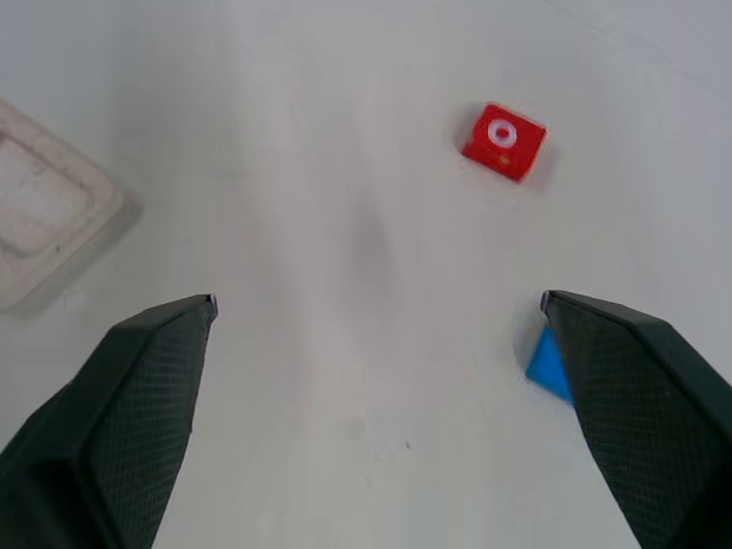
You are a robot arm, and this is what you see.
point (358, 278) depth estimate	21.2 centimeters
range point (358, 278) to point (503, 376)	7.6 centimeters
point (342, 495) depth (from camera)	17.5 centimeters
camera depth of point (447, 335)	20.6 centimeters
dist point (279, 518) to point (447, 335)	9.9 centimeters
camera depth of point (279, 518)	16.7 centimeters
point (424, 313) depth from viewpoint	20.9 centimeters
